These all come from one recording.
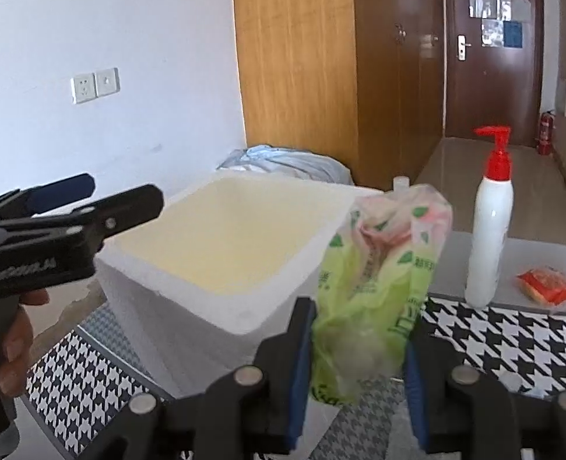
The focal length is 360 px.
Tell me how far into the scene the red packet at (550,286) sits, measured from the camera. 32.0cm.
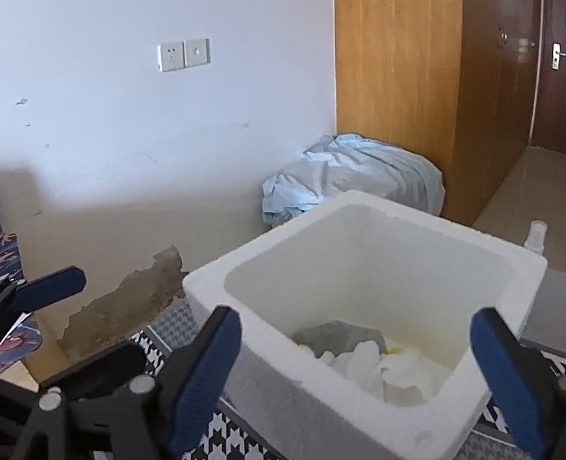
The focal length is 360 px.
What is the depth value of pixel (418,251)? 26.1cm.
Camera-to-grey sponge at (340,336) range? 29.1cm.
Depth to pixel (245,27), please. 111.7cm.
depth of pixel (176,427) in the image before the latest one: 7.3cm.
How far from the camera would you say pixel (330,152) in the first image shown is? 153.0cm.
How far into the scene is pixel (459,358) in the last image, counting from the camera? 26.7cm.
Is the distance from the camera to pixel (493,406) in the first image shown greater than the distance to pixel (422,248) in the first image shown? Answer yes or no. No.
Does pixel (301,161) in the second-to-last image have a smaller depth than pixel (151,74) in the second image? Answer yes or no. No.
